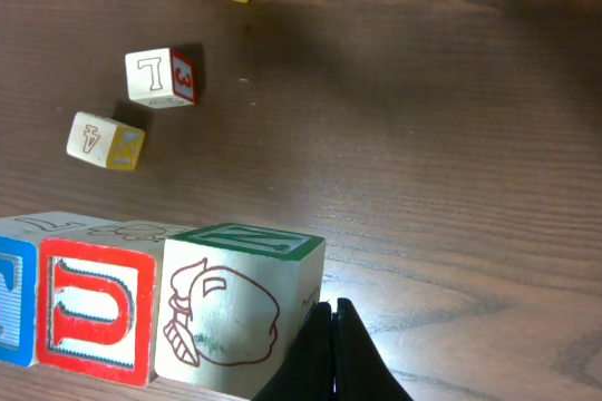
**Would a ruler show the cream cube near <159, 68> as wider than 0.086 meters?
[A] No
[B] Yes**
[A] No

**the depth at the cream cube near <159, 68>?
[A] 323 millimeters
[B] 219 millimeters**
[B] 219 millimeters

